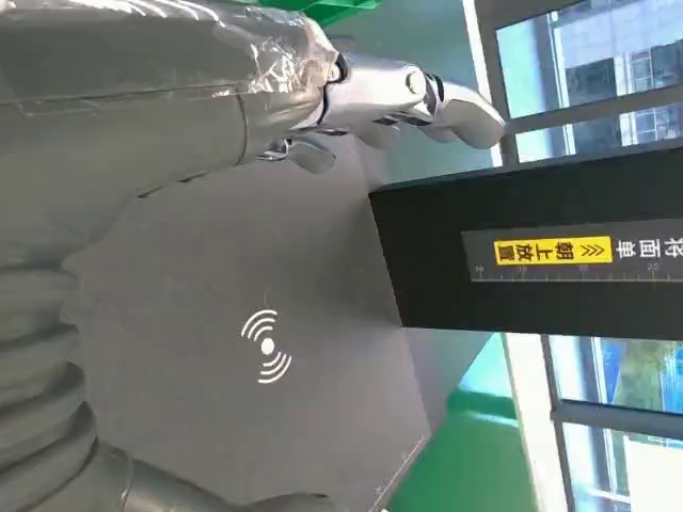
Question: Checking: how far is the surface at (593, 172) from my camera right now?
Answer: ~32.3 centimeters.

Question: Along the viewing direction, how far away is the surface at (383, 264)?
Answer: ~47.9 centimeters.

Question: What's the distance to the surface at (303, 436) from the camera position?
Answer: ~37.8 centimeters.

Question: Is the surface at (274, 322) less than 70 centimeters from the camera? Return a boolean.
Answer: True

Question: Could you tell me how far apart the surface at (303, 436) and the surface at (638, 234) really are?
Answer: ~30.6 centimeters.

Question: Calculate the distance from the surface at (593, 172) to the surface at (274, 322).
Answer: ~26.8 centimeters.

